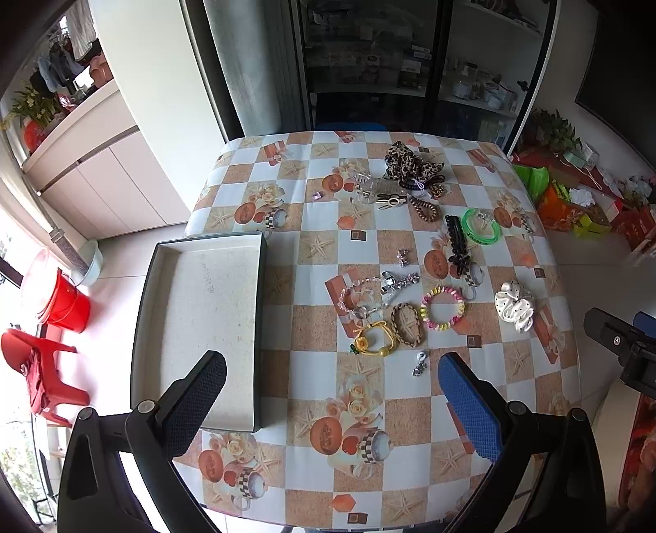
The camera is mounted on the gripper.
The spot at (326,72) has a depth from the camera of 71.6 cm.
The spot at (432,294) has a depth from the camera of 35.2 cm.
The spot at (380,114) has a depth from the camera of 85.6 cm.
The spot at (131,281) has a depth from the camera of 104.1 cm.
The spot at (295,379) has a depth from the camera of 31.6 cm.
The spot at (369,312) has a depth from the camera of 35.0 cm.
